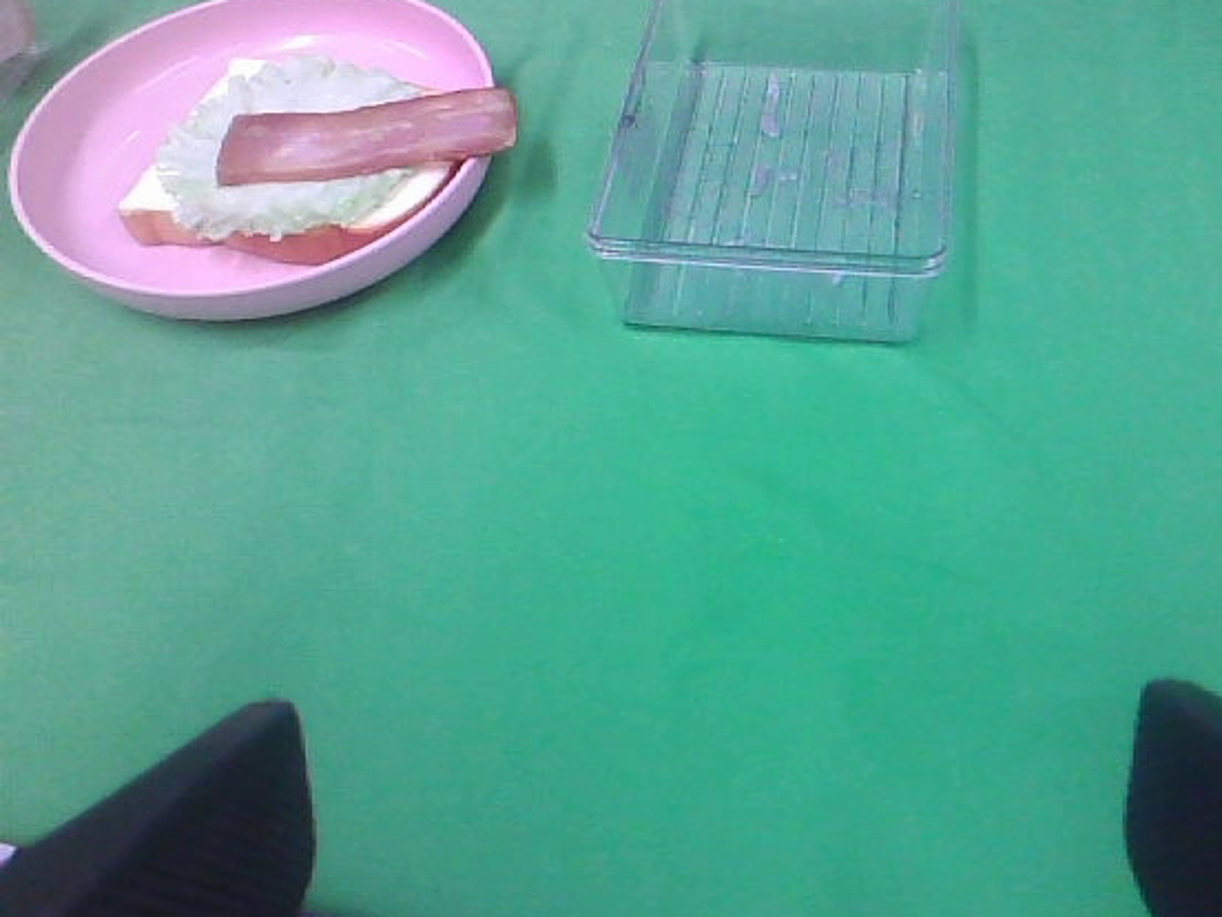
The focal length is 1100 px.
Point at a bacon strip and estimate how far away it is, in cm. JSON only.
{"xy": [446, 127], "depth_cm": 44.3}
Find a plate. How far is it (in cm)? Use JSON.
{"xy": [100, 122], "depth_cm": 50.2}
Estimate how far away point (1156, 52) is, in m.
0.504
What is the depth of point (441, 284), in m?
0.448
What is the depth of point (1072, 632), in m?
0.346
